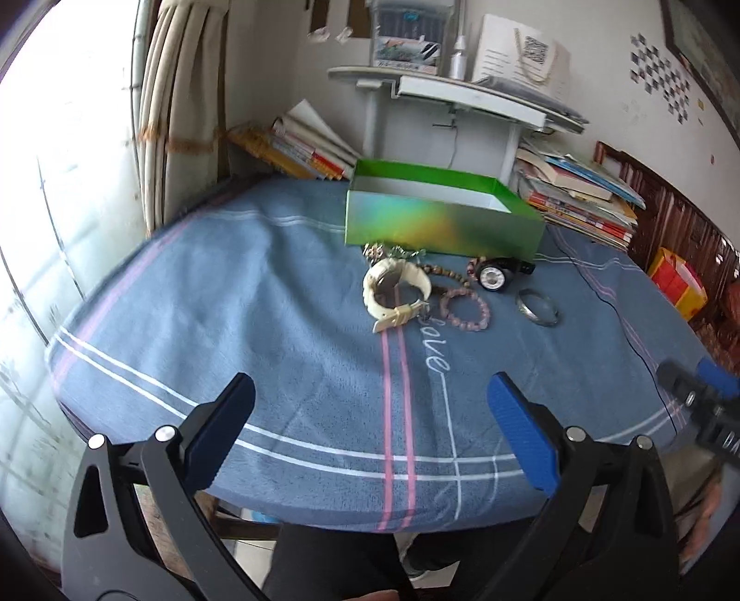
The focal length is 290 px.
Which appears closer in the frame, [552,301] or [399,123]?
[552,301]

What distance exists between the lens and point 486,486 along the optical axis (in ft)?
0.47

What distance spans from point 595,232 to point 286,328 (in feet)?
2.17

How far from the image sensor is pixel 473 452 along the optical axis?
6.42 inches

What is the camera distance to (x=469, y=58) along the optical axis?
0.42 meters

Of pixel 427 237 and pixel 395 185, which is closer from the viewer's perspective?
pixel 427 237

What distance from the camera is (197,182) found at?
1.376ft

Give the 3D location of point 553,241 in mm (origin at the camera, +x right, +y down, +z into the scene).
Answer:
(349, -98, 453)

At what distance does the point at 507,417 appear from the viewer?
0.09 metres

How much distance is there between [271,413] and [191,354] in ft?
0.30

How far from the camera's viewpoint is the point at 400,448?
16.6cm

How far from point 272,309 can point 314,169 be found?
404mm

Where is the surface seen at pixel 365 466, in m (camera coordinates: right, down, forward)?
(-0.003, 0.108, 0.154)

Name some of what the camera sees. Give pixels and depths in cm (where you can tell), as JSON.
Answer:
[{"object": "blue cloth", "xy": [277, 323], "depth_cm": 24.1}, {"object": "cream watch", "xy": [397, 291], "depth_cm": 29.7}, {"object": "open green box", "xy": [440, 217], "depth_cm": 33.3}, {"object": "white stand", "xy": [462, 96], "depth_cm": 33.9}, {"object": "pink bead bracelet", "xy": [465, 308]}, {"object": "black watch", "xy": [497, 274], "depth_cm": 29.6}]

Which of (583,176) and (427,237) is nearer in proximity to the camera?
(427,237)

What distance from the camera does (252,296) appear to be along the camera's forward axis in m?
0.27

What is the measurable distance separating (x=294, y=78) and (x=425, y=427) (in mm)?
756

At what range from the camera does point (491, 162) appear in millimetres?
653
